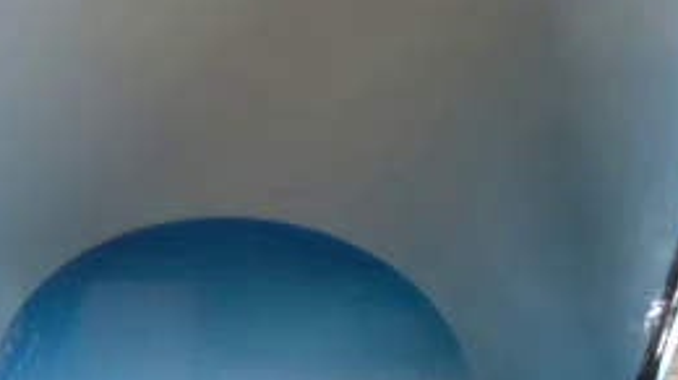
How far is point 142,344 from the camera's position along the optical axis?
0.234 ft

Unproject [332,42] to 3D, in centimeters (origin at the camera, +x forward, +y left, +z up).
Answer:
(6.2, 0.1, 1.1)

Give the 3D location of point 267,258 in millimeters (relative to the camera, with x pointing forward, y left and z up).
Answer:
(70, 6, -6)

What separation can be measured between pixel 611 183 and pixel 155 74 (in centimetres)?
3.7

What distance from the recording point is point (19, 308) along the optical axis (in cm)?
6.9

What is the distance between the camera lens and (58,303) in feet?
0.226

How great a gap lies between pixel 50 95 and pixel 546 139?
0.038 meters

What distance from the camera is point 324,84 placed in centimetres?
6.4

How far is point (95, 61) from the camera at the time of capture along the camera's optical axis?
0.200ft

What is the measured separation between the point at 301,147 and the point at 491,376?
0.028 meters

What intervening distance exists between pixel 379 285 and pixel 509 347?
0.044ft

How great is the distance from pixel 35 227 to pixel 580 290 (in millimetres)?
46

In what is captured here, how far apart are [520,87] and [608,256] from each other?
1.8cm

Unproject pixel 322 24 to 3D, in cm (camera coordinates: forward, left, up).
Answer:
(6.2, 0.1, 1.2)

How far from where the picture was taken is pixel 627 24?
6.4cm

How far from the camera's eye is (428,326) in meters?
0.073

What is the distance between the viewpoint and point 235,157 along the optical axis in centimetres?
6.6

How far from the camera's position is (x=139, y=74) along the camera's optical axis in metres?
0.062
